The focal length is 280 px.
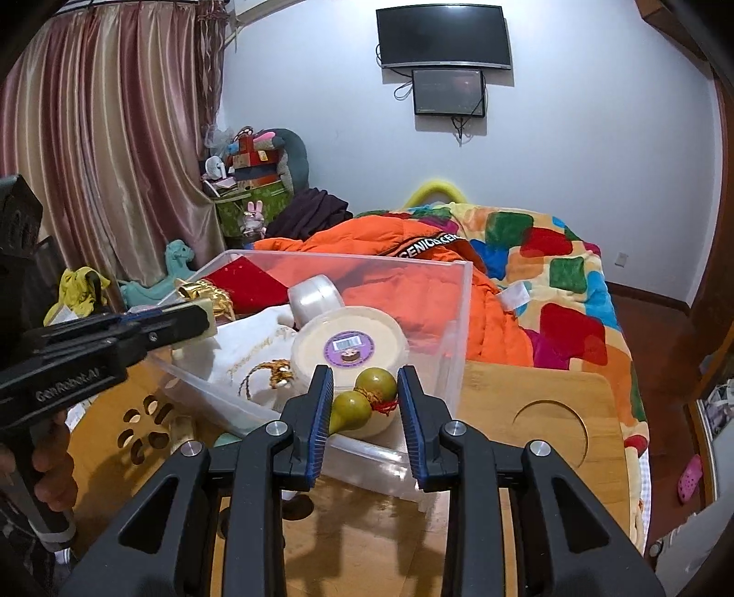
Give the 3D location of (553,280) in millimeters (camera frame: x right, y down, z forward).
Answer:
(423, -53, 520)

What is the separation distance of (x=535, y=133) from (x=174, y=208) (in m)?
2.167

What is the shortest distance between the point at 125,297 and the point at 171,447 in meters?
1.612

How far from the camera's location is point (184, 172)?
4.616 feet

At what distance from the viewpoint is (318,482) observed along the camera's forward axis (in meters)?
0.150

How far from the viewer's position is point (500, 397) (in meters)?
0.189

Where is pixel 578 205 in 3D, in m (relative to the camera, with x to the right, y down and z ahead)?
(1.241, -0.563, 1.191)

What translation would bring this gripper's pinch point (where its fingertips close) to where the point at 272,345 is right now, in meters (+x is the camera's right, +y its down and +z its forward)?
(-0.057, -0.011, 0.045)

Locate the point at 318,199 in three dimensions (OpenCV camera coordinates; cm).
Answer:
(-16.1, -40.1, 101.7)

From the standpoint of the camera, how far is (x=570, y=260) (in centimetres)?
51.5

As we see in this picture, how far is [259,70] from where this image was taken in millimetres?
1376

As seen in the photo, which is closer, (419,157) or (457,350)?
(457,350)

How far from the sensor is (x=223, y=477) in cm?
6.0

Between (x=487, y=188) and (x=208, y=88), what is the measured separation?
2.022m

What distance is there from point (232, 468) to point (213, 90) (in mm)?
2373

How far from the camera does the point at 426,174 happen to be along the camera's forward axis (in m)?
1.486

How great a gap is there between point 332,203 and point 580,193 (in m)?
1.368

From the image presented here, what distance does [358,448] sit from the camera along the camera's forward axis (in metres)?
0.100

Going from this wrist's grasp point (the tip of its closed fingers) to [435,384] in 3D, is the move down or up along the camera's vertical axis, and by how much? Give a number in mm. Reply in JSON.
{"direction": "down", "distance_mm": 23}

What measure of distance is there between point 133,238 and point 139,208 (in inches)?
7.36

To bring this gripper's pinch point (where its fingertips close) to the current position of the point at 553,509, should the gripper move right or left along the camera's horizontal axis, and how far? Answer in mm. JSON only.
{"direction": "right", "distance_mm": 43}

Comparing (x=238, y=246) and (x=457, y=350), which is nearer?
(x=457, y=350)

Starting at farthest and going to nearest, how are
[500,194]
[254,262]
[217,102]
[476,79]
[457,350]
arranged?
[217,102] → [500,194] → [476,79] → [254,262] → [457,350]

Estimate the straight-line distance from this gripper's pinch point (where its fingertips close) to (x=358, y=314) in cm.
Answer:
5.3

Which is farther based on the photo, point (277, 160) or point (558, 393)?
point (277, 160)

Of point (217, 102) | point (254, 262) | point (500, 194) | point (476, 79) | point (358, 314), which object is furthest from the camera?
point (217, 102)

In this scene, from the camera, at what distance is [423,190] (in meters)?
1.531
